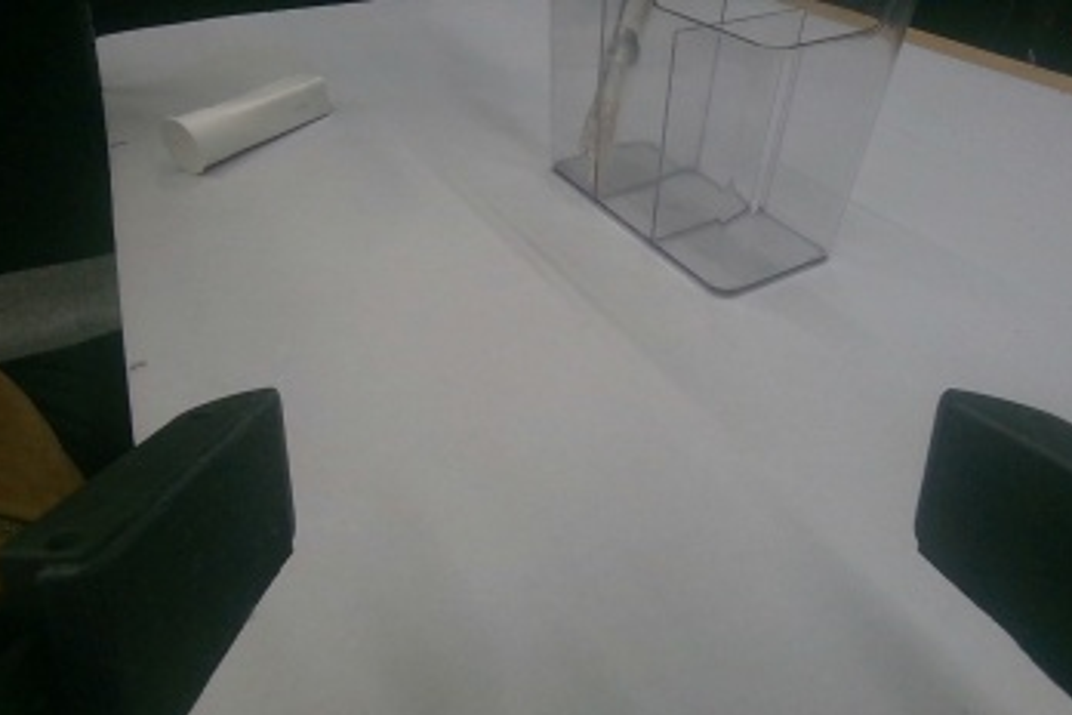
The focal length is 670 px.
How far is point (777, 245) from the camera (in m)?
0.242
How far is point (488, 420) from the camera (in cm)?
20.1
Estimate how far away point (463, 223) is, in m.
0.286
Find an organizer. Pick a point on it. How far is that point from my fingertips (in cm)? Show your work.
Where the fingertips would meet: at (582, 408), depth ≈ 11.2 cm
Organizer: at (716, 130), depth ≈ 21.5 cm
Ahead = object depth - fingertip depth = 21.5 - 11.2 = 10.3 cm
Right of the fingertips ≈ 5.1 cm
Down from the fingertips ≈ -8.3 cm
Distance = sqrt(ahead^2 + right^2 + down^2) = sqrt(10.3^2 + 5.1^2 + (-8.3)^2) = 14.2 cm
